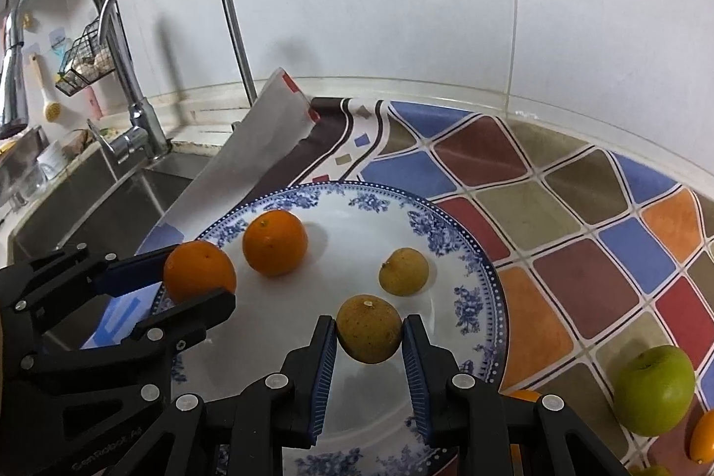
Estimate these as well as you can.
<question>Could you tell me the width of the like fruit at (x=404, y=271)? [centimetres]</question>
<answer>2.6 cm.</answer>
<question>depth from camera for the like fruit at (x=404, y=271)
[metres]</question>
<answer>0.162 m.</answer>
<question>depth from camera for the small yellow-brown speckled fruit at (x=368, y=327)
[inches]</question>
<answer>4.4 in.</answer>
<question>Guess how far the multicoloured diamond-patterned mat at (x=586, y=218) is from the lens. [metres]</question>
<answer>0.207 m.</answer>
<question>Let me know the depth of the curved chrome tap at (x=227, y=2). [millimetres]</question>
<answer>175 mm.</answer>
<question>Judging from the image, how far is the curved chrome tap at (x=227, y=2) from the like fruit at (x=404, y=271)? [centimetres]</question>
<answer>25.8 cm.</answer>
